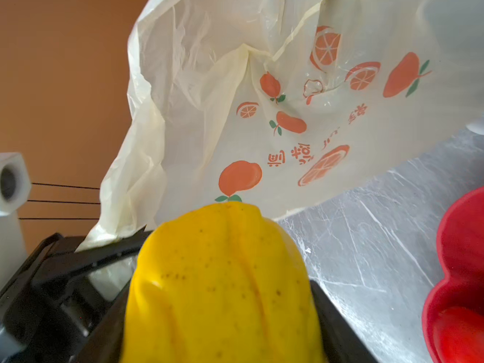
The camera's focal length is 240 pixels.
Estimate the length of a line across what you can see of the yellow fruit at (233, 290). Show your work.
True size ≈ 5.3 cm
Edges: (130, 290), (310, 290)
Size in the image = 310 - 130 = 180 px
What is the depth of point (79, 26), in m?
0.48
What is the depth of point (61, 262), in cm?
15.7
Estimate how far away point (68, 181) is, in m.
0.54
